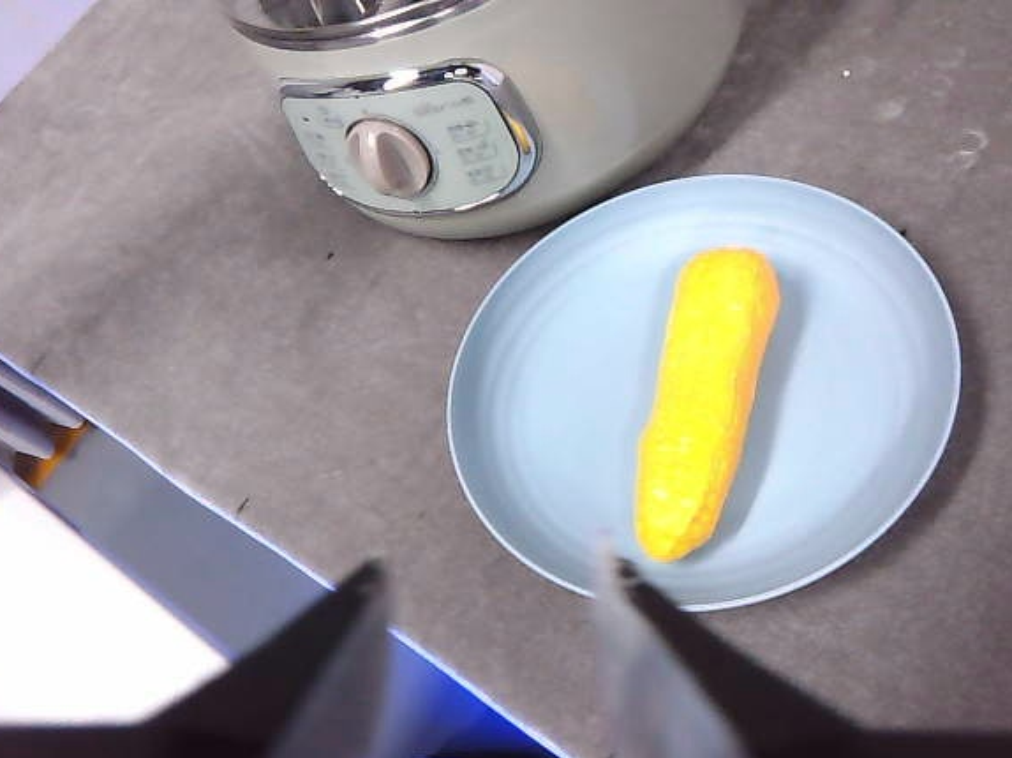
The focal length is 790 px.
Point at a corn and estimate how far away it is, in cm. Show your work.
Position in the image: (727, 295)
Endpoints: (661, 559), (739, 249)
Apparent span = √((739 - 661)² + (559 - 249)²) = 320 px
Actual span ≈ 12.6 cm
Distance = focal length · actual span / apparent span = 790 · 12.6 / 320 = 31.1 cm
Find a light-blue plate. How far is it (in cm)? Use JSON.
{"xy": [559, 351], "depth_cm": 36.8}
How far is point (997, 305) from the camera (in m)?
0.31
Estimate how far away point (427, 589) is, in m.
0.34
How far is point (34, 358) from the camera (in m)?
0.52
